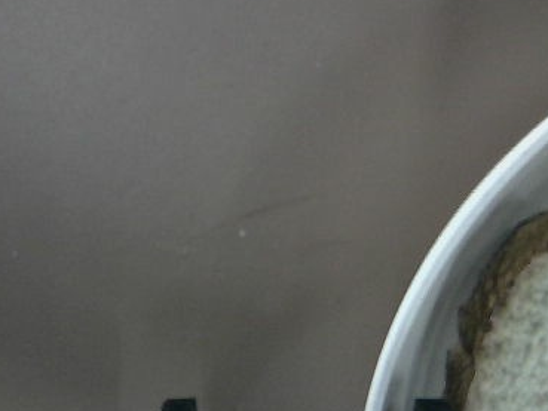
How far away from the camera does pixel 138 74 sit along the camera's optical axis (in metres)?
0.147

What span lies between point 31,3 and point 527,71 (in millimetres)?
107

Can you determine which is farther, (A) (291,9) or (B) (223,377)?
(B) (223,377)

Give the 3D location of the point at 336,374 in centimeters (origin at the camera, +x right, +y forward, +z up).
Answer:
(1.5, 16.8, -4.1)

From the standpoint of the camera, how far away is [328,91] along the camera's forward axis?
0.494 ft

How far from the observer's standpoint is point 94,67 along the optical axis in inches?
5.73

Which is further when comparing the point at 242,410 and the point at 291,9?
the point at 242,410

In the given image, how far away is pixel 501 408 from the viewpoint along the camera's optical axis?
153mm

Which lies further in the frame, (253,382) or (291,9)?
(253,382)

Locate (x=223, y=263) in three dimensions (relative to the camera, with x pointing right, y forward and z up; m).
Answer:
(-0.012, 0.159, -0.013)

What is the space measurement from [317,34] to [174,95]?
0.033 metres

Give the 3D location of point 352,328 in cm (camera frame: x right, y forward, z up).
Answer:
(1.9, 16.5, -2.9)

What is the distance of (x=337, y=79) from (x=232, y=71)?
2.3cm

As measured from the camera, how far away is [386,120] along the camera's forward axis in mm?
153

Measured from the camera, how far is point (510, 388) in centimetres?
15.2

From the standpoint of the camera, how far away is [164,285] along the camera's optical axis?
0.523 ft

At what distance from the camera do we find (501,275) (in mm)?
147

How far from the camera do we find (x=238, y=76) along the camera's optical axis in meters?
0.148

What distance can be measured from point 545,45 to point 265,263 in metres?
0.078

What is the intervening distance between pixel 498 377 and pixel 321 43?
0.267 feet
